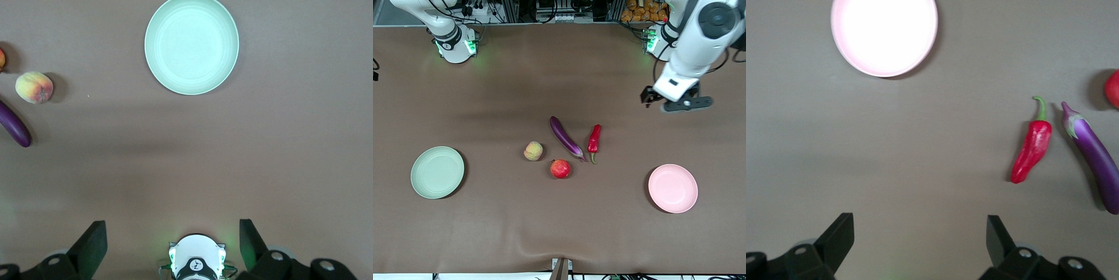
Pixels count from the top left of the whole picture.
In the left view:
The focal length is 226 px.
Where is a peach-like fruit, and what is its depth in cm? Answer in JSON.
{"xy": [34, 87], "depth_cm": 54.1}
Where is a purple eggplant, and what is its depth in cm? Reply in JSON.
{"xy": [16, 127], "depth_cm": 62.4}
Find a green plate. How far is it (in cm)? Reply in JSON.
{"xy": [192, 46], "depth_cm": 55.3}
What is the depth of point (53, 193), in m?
0.717
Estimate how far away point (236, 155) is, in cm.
64.5
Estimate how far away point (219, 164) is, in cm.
65.6
